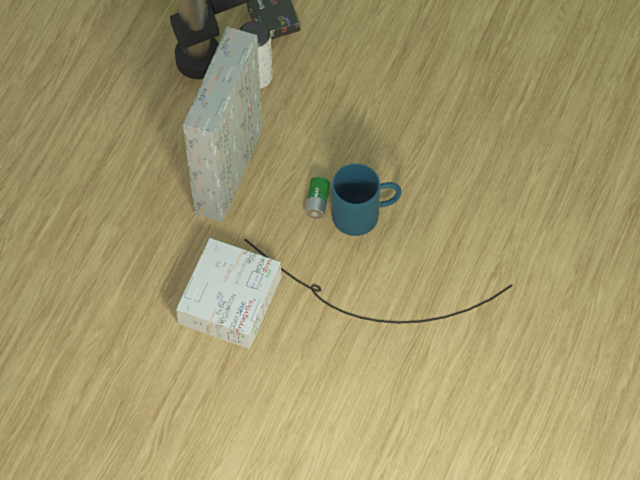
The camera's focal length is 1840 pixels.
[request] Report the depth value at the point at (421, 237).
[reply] About 9.8 feet
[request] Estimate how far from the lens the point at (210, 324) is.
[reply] About 9.4 feet
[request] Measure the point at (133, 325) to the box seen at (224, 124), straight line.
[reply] About 1.2 feet
